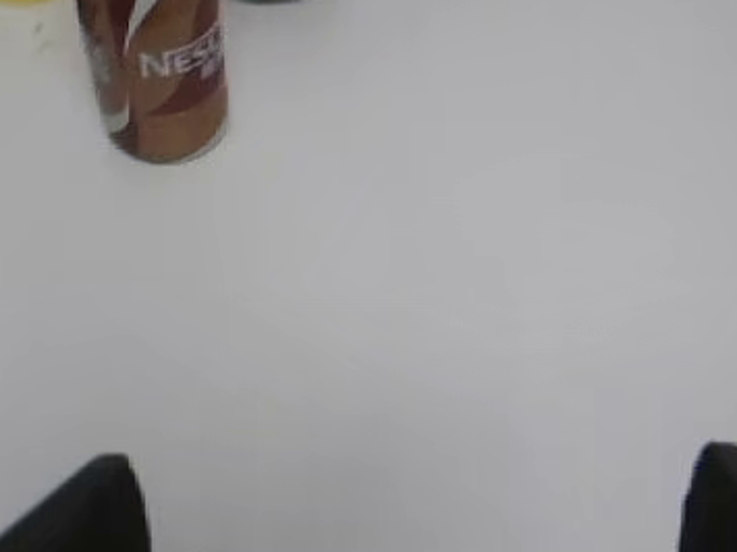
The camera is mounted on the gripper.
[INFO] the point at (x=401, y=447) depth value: 15 inches
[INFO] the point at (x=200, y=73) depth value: 17 inches
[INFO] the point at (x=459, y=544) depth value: 14 inches
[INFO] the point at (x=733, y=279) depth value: 17 inches
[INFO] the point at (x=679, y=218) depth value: 18 inches
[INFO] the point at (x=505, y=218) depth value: 18 inches
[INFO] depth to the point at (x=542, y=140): 19 inches
